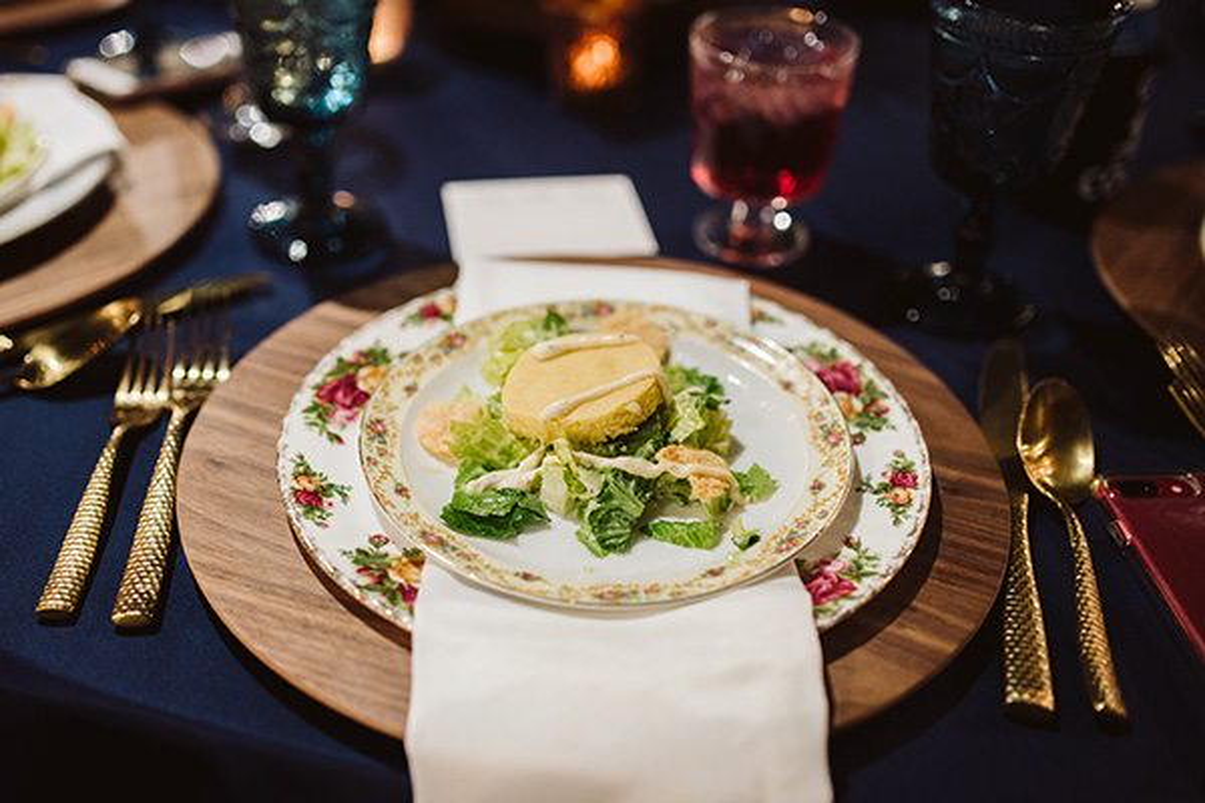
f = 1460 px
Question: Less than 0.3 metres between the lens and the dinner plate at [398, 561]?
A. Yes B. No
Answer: B.

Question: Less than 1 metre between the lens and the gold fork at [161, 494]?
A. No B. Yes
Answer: B.

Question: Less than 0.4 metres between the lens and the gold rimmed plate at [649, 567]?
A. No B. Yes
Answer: A.

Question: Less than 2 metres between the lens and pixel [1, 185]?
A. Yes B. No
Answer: A.

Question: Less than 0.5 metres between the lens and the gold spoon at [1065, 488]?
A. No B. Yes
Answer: A.

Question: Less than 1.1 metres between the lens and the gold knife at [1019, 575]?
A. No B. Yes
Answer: B.

